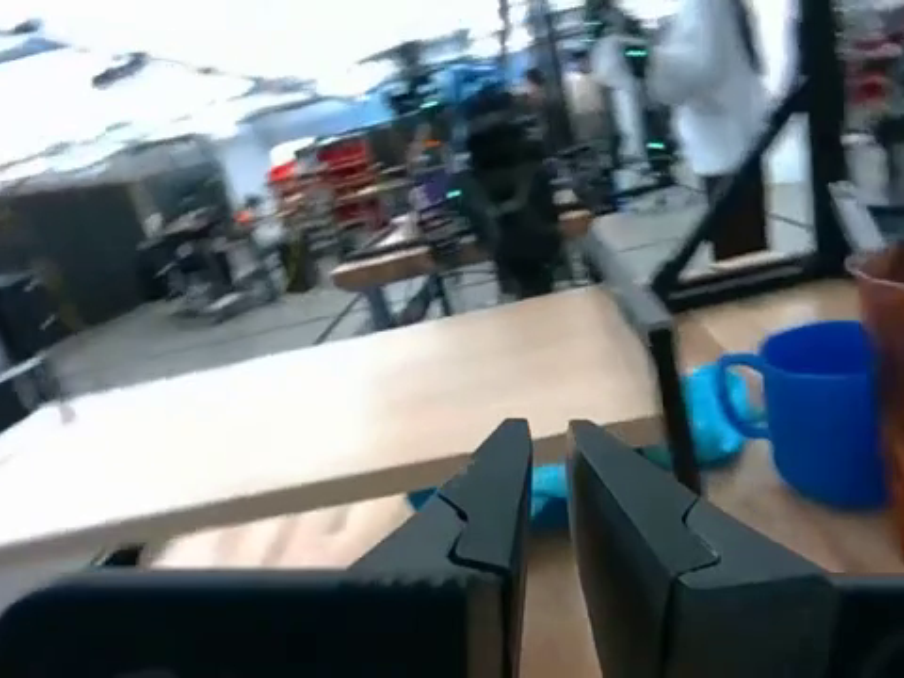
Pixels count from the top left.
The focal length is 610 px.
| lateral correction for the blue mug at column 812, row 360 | right: 20 cm |
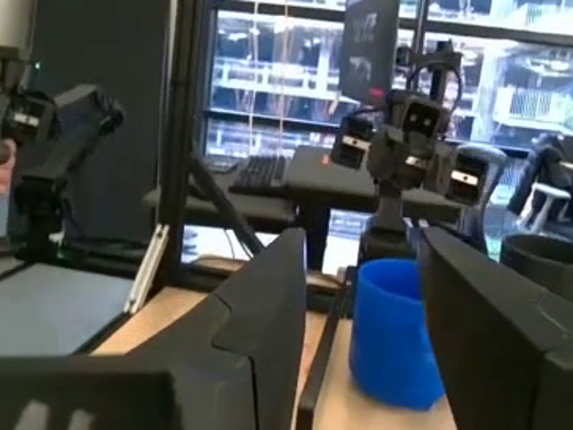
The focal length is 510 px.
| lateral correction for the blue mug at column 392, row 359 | right: 4 cm |
